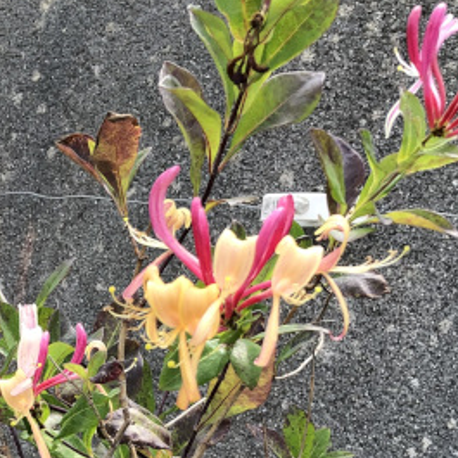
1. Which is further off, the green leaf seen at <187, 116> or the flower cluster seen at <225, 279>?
I think the green leaf.
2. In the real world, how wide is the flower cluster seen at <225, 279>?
About 77mm across.
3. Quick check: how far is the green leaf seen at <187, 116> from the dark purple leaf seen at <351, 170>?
About 97mm apart.
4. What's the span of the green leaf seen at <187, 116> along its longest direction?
It's 54mm long.
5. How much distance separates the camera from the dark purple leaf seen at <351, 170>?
Roughly 650mm.
